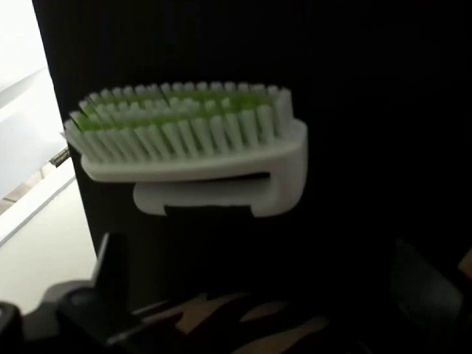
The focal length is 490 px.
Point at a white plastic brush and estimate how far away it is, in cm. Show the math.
Location: (194, 149)
Edges: (70, 145), (307, 151)
Span in pixels = √((307 − 70)² + (151 − 145)²) = 237 px
Physical span ≈ 10.3 cm
Distance = focal length × physical span / span in pixels = 490 × 10.3 / 237 = 21.3 cm
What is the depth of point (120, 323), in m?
0.11
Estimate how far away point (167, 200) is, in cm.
23.7
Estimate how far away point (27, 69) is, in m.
0.84
